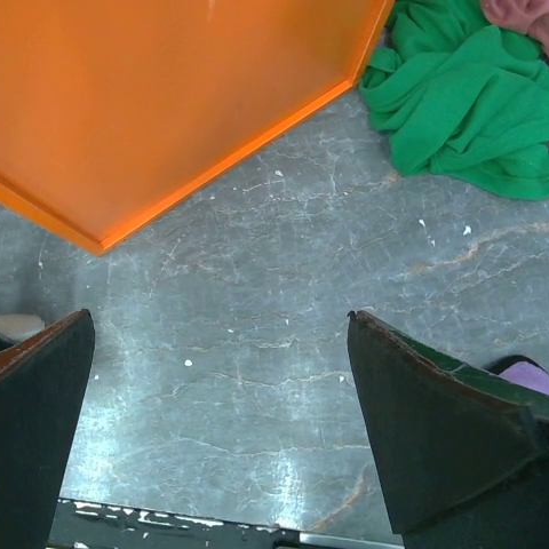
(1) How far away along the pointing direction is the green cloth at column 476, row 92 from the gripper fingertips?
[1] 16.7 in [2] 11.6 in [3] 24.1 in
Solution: [2]
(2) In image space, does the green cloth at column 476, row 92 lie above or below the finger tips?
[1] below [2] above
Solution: [2]
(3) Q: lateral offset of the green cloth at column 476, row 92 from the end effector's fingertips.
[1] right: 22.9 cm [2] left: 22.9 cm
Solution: [1]
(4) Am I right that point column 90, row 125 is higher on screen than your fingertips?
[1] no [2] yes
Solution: [2]
